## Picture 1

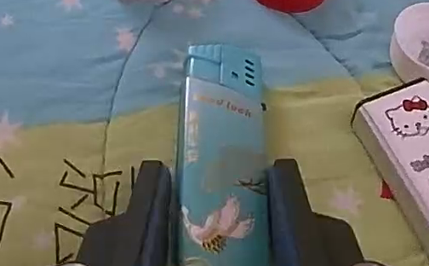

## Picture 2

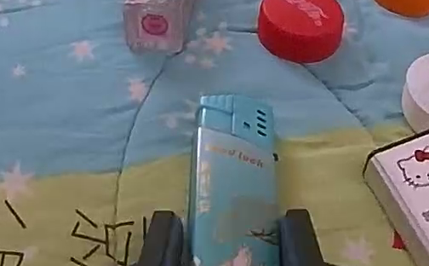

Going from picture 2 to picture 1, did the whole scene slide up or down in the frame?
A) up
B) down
A

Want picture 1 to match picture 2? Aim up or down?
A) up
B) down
A

